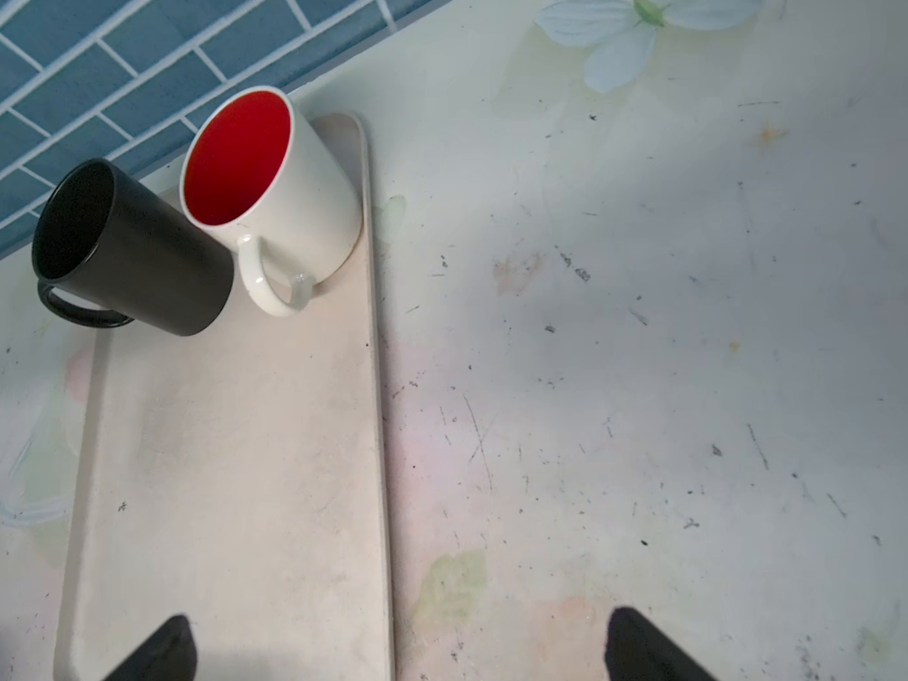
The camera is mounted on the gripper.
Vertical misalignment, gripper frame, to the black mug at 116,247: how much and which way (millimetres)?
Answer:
36 up
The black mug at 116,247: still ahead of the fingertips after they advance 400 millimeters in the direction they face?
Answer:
no
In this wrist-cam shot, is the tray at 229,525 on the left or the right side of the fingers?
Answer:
left
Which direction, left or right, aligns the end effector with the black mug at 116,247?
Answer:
left
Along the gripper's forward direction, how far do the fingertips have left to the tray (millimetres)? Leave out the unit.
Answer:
160
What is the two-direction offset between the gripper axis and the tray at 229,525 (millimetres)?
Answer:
107 left / 123 down
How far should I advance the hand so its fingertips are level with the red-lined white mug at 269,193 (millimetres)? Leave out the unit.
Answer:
186
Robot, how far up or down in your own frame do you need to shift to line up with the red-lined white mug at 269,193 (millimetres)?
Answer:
66 up
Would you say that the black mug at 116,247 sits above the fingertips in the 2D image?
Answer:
yes
